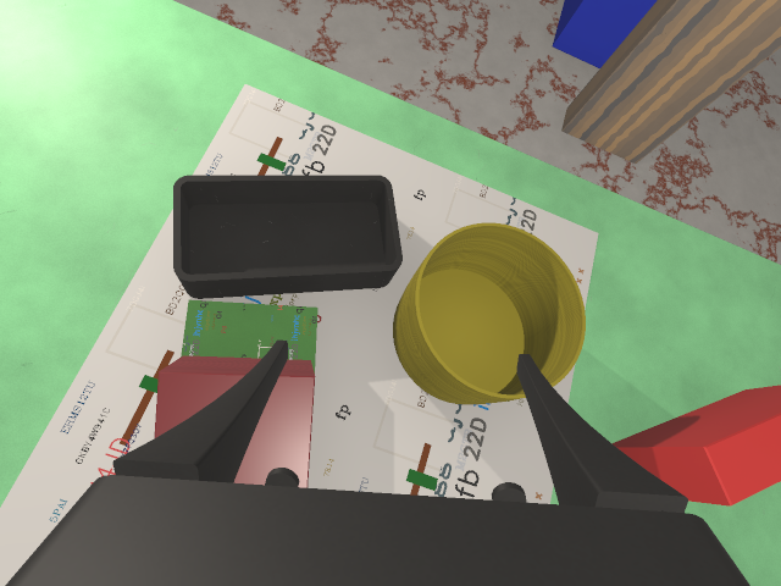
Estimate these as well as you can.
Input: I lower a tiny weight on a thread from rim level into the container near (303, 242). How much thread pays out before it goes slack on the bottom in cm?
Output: around 2.8 cm
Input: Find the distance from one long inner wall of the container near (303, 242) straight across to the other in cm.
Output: around 5.7 cm
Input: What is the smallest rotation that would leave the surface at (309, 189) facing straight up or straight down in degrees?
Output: around 90 degrees
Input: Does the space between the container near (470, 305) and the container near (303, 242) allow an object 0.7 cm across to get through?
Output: yes
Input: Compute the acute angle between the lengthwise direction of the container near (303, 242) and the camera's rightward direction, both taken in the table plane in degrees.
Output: around 8 degrees
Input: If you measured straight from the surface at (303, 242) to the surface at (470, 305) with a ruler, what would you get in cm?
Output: around 11.8 cm
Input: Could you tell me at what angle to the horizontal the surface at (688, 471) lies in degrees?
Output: around 90 degrees
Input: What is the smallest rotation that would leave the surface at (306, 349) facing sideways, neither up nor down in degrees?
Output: around 90 degrees
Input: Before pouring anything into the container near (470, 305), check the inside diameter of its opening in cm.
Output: around 9.4 cm
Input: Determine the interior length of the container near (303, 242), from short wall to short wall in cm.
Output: around 12.0 cm
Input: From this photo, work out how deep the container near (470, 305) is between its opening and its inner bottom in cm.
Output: around 6.3 cm
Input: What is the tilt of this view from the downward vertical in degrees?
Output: around 22 degrees
